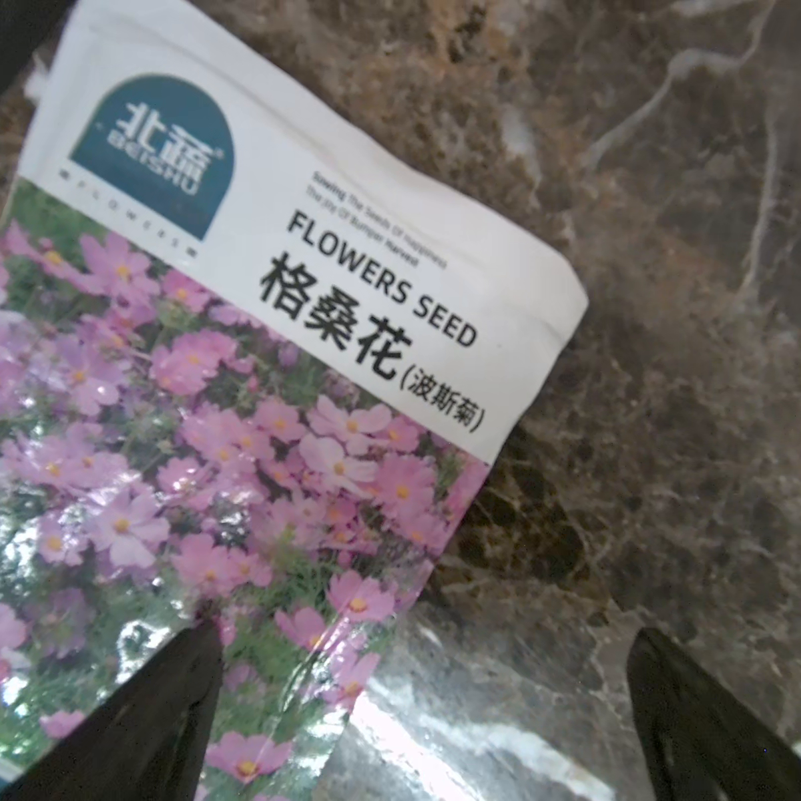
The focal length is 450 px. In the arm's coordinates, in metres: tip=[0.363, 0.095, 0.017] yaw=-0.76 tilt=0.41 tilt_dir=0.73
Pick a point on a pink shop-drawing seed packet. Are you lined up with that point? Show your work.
Pink shop-drawing seed packet: at (256, 343)
Spot straight below the gripper: (416, 636)
Error right in the image ~ -0.032 m
Error up in the image ~ 0.062 m
Image right, in the arm's axes = (cos(yaw), sin(yaw)) = (cos(-0.76), sin(-0.76)) = (0.725, -0.689)
Image up, in the arm's axes = (-sin(yaw), cos(yaw)) = (0.689, 0.725)
Move = error right * image right + error up * image up = -0.032 * (0.725, -0.689) + 0.062 * (0.689, 0.725) = (0.020, 0.067) m
Goal = tip + move = (0.363, 0.095) + (0.020, 0.067) = (0.383, 0.162) m
Length of the move = sqrt(0.020**2 + 0.067**2) = 0.070 m
Lined up (within 0.02 m)? 0.070 >= 0.02, so no
